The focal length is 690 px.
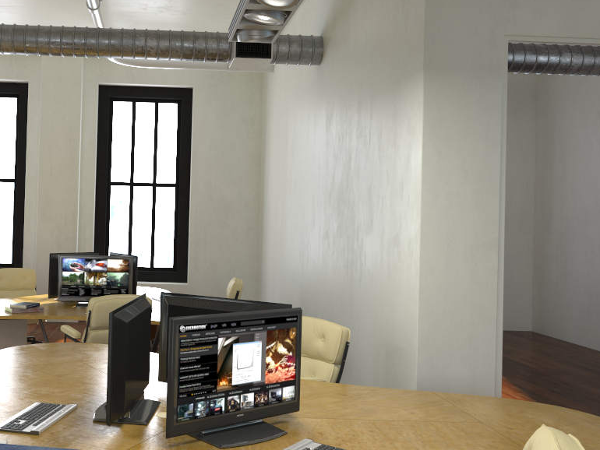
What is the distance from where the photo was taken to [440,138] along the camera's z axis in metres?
4.91

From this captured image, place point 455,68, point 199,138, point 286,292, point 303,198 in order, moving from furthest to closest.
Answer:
point 199,138 → point 286,292 → point 303,198 → point 455,68

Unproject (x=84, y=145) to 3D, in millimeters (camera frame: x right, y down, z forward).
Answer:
(-3538, -1324, 11003)

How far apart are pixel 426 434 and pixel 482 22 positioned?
9.53 ft

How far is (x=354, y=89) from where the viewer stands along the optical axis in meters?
6.46

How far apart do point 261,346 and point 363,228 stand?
298 centimetres

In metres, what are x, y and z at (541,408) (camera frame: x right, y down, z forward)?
(1.28, 0.99, 4.07)

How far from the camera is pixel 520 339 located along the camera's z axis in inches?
459

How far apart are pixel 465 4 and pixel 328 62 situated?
102 inches

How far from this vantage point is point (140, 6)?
8604 mm

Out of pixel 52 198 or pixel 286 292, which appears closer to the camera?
pixel 286 292

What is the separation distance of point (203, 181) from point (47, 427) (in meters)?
8.61

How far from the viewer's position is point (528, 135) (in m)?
12.6

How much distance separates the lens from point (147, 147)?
18759mm

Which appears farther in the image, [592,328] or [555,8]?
[592,328]

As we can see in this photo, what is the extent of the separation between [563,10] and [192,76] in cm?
729

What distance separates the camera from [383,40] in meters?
5.69

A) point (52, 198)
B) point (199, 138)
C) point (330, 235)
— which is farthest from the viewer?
point (199, 138)

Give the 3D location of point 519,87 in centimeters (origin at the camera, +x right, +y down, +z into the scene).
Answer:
(365, -234, 1257)

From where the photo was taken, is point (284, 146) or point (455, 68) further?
point (284, 146)

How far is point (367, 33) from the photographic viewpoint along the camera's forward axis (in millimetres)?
6111

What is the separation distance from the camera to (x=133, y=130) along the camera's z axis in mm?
11479

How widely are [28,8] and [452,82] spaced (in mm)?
6091
